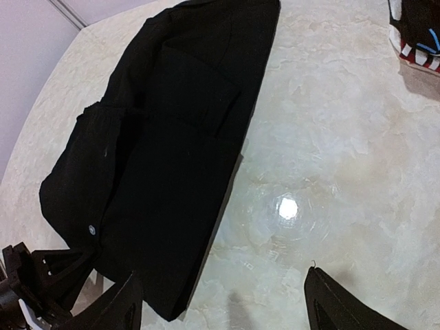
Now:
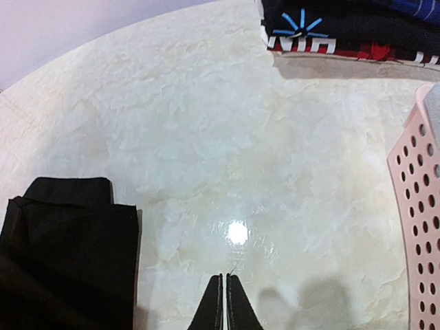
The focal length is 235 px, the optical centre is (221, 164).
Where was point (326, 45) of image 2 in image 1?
out of view
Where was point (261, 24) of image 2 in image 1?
[390, 23]
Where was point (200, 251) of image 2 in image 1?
[294, 245]
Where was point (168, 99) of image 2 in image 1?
[288, 76]
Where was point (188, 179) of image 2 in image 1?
[298, 169]
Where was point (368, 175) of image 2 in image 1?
out of view
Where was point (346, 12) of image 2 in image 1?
out of view
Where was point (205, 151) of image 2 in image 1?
[321, 144]
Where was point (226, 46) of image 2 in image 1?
[352, 35]
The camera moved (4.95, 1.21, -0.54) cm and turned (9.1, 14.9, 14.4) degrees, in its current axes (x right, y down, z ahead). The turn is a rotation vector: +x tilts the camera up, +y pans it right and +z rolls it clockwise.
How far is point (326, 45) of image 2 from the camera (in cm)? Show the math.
Match in image 1: out of view, so can't triangulate
Depth ≈ 20.7 cm
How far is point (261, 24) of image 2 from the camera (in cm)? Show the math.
Match in image 1: (390, 23)
Lens distortion: too large to triangulate
Depth ≈ 28.4 cm
